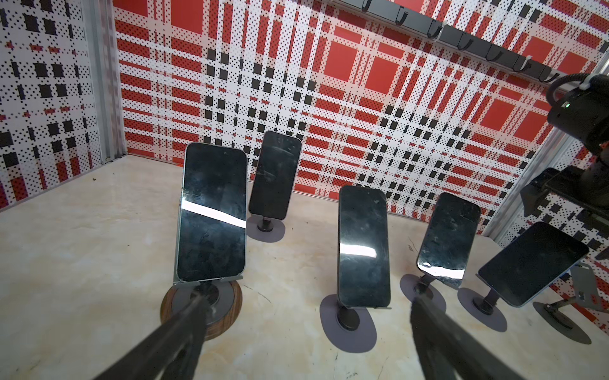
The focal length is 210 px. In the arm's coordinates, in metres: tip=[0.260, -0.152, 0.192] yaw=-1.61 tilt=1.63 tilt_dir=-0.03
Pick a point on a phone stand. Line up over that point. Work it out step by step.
Phone stand: pixel (220, 293)
Spot straight below the gripper: below the image
Gap right in the image ~ -0.069 m
Gap up in the image ~ 0.144 m
Image right, in the arm's axes = (cos(yaw), sin(yaw)) = (cos(-1.61), sin(-1.61)) = (-0.039, -0.999)
Image up, in the arm's axes = (-sin(yaw), cos(yaw)) = (0.999, -0.039)
Move = gap right * image right + gap up * image up = -0.069 * (-0.039, -0.999) + 0.144 * (0.999, -0.039) = (0.147, 0.063) m
New position = tip + move = (0.260, -0.152) + (0.147, 0.063) = (0.407, -0.089) m
Length of the move = sqrt(0.147**2 + 0.063**2) = 0.160 m
Lined up already (within 0.02 m)? 0.160 >= 0.02, so no
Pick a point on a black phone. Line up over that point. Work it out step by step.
Black phone: pixel (280, 152)
Spot straight below the gripper: below the image
Gap right in the image ~ -0.040 m
Gap up in the image ~ 0.311 m
Image right, in the arm's axes = (cos(yaw), sin(yaw)) = (cos(-1.61), sin(-1.61)) = (-0.039, -0.999)
Image up, in the arm's axes = (-sin(yaw), cos(yaw)) = (0.999, -0.039)
Move = gap right * image right + gap up * image up = -0.040 * (-0.039, -0.999) + 0.311 * (0.999, -0.039) = (0.312, 0.028) m
New position = tip + move = (0.260, -0.152) + (0.312, 0.028) = (0.572, -0.124) m
Length of the move = sqrt(0.312**2 + 0.028**2) = 0.313 m
Lined up already (within 0.02 m)? 0.313 >= 0.02, so no
